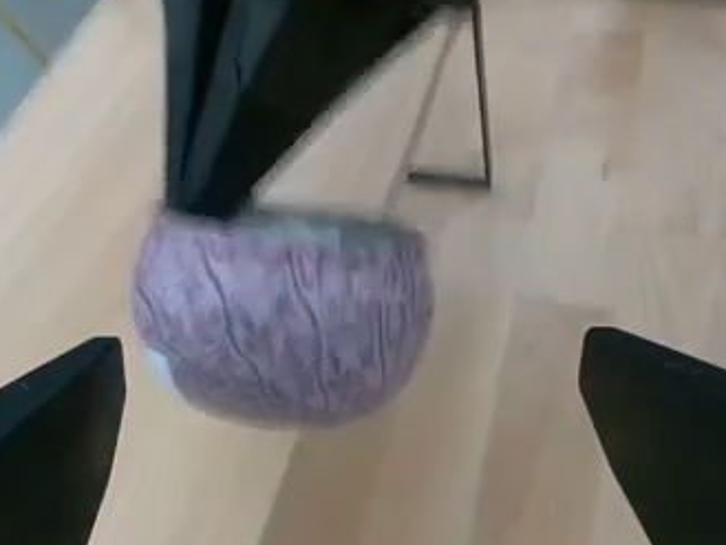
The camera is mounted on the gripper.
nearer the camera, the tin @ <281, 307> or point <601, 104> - the tin @ <281, 307>
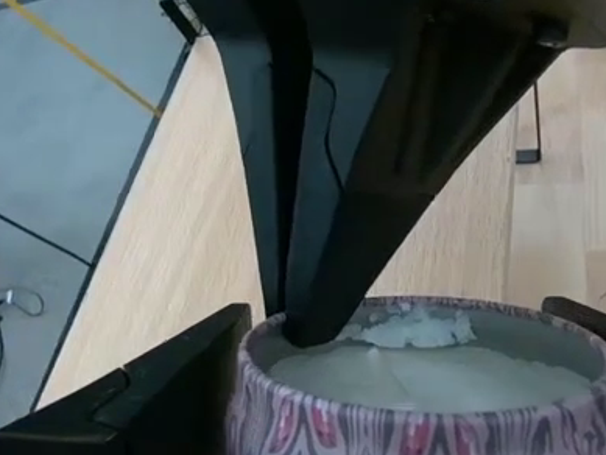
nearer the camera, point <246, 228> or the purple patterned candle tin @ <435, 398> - the purple patterned candle tin @ <435, 398>
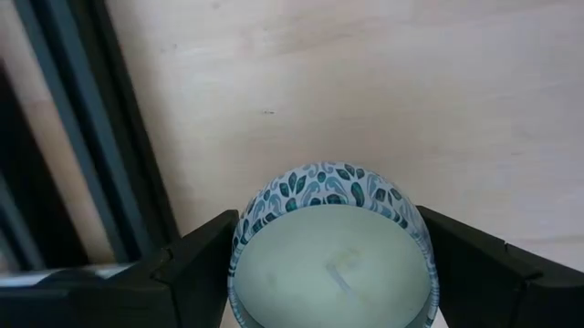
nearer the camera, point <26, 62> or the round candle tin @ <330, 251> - the round candle tin @ <330, 251>
